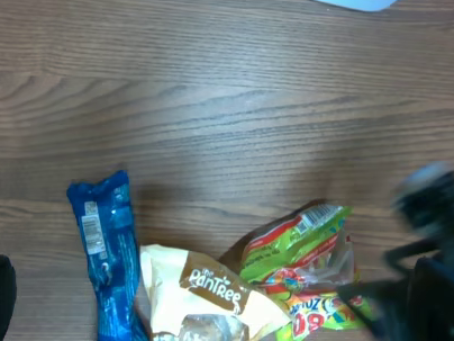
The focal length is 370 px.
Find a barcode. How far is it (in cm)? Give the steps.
Pixel: (91, 220)
Endpoints: (86, 202), (97, 253)
Span in the image = sqrt((97 - 86)**2 + (253 - 202)**2) = 52 px
True span ~ 5.0 cm
Depth = focal length * true span / span in the image = 370 * 5.0 / 52 = 35.6 cm
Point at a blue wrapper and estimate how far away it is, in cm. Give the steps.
Pixel: (99, 199)
Endpoints: (88, 265), (138, 259)
Span in the image = sqrt((138 - 88)**2 + (265 - 259)**2) = 50 px
True span ~ 4.7 cm
Depth = focal length * true span / span in the image = 370 * 4.7 / 50 = 34.8 cm
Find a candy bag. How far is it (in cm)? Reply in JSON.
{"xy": [211, 314], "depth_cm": 34.5}
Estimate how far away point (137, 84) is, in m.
0.367
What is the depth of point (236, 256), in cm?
39.3
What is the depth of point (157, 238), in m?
0.380
